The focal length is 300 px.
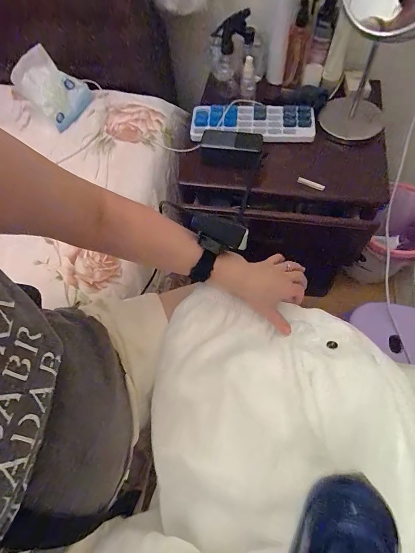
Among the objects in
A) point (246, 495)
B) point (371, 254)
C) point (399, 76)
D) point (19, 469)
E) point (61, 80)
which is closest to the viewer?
point (19, 469)

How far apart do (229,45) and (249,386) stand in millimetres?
750

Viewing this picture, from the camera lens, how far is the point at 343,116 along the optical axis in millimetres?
761

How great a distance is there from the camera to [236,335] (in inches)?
17.39

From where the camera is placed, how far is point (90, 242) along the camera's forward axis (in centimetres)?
37.8

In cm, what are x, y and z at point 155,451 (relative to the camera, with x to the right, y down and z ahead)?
(-7.1, 24.9, 40.8)

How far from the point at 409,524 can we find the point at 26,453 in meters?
0.438

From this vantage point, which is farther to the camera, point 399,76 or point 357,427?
point 399,76

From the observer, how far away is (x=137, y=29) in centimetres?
74.2

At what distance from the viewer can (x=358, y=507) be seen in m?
0.221

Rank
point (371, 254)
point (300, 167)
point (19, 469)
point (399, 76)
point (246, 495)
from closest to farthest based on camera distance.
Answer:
point (19, 469)
point (246, 495)
point (300, 167)
point (371, 254)
point (399, 76)

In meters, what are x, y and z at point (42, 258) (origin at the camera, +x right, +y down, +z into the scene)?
(-0.318, -0.031, 0.605)

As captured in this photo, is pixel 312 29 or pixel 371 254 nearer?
pixel 312 29

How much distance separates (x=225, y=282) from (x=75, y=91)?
0.643 metres

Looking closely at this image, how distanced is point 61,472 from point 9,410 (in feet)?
0.330

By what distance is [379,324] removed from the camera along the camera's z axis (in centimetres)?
75.0

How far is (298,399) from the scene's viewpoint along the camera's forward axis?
414mm

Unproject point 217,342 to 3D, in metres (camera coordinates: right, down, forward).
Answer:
(0.017, 0.100, 0.437)

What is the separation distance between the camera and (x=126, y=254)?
40.6 centimetres

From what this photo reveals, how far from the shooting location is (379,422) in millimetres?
395

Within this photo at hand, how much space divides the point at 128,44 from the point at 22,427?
845 millimetres

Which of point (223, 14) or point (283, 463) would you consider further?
point (223, 14)

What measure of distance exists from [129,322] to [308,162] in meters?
0.526
